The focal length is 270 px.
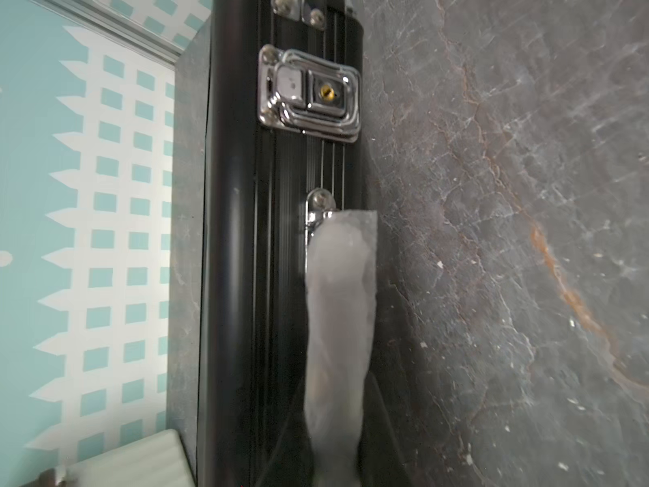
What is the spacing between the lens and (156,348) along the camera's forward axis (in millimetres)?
520

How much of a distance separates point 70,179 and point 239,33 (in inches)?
20.74

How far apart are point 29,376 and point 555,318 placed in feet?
2.029

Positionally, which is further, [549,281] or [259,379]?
[549,281]

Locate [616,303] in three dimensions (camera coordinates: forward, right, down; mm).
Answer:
(124, 140, 27)

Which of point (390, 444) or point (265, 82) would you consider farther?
point (265, 82)

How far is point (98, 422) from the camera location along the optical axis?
1.495ft

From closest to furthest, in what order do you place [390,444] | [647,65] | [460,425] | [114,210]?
[390,444] → [647,65] → [460,425] → [114,210]

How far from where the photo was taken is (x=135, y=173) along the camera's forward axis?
1.735ft

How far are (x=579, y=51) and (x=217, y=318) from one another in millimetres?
215

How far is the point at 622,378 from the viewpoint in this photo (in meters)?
0.122

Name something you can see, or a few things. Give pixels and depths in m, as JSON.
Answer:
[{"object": "handle mount", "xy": [319, 201], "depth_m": 0.111}]

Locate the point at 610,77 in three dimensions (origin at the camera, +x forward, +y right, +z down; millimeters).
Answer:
(128, 145, -78)

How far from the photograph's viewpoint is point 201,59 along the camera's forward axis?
47.1 centimetres

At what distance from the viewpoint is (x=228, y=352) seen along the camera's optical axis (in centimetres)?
9.4

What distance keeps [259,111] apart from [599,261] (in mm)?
172

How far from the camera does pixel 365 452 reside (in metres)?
0.063

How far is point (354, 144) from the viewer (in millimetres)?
120
